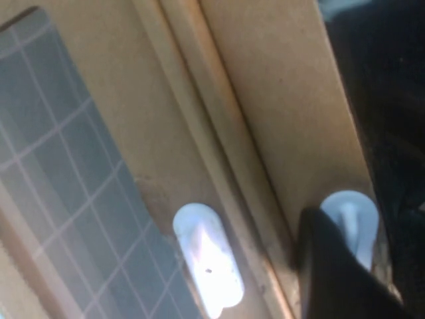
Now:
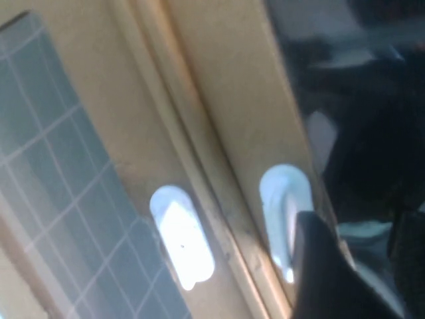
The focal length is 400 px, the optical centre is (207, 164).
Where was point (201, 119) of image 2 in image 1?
[240, 130]
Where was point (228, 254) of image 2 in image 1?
[263, 286]
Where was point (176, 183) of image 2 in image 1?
[204, 201]
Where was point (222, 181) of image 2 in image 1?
[261, 204]
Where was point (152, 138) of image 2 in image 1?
[178, 149]
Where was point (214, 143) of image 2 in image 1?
[255, 160]
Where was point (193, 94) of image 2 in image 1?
[232, 100]
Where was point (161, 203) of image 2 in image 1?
[186, 223]
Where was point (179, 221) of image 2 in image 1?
[207, 247]
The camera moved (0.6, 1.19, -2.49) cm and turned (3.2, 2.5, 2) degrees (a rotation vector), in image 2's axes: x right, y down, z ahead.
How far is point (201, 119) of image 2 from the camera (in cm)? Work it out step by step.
Same point in image 1: (240, 130)
Lens distortion: small
Corrected for the turn = (240, 130) rotated by (-3.2, -2.5, -2) degrees = (222, 152)
Parallax in y = 152 - 119 = 33 px
Pixels from centre = 152 - 164 = -12 px
Depth = (focal length * move down - pixels from centre * move ahead) / parallax = (400 * 1.19 - (-12) * (-2.49)) / 33 = (476 - 29.88) / 33 = 446.12 / 33 = 13.5 cm
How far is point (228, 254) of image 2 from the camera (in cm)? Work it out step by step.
Same point in image 1: (263, 286)
Lens distortion: small
Corrected for the turn = (263, 286) rotated by (-3.2, -2.5, -2) degrees = (251, 308)
Parallax in y = 308 - 254 = 54 px
Pixels from centre = 308 - 164 = 144 px
Depth = (focal length * move down - pixels from centre * move ahead) / parallax = (400 * 1.19 - 144 * (-2.49)) / 54 = (476 - (-358.56)) / 54 = 834.56 / 54 = 15.5 cm
